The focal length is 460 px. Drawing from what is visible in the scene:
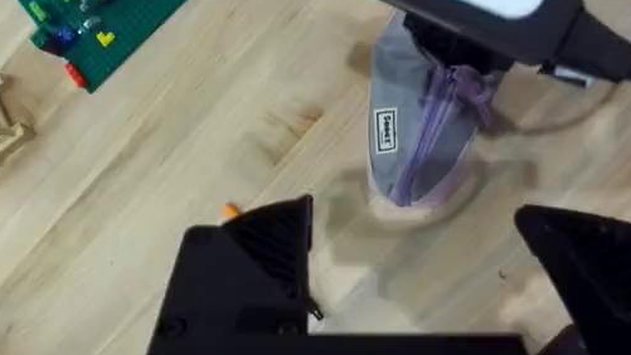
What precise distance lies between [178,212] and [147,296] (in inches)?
3.71

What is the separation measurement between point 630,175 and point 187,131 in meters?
0.417

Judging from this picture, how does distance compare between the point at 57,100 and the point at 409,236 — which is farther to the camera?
the point at 57,100

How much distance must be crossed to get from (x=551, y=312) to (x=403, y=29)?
0.909ft

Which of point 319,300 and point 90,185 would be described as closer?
point 319,300

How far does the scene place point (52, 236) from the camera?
507 millimetres

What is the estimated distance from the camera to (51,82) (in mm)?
517

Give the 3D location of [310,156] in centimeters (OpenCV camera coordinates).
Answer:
(-0.5, -2.1, 45.3)

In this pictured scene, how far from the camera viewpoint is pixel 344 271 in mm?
441

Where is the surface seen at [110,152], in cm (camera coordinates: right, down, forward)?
(-22.3, -2.7, 49.7)

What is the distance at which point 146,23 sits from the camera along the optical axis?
491mm

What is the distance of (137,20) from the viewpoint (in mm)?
493

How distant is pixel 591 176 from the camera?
1.321 ft

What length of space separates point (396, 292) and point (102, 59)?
396 millimetres

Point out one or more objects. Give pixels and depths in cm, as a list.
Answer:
- bag [423,132]: 34.4 cm

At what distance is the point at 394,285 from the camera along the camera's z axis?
431 mm

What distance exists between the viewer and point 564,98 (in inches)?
16.13

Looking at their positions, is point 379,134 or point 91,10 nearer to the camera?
point 379,134
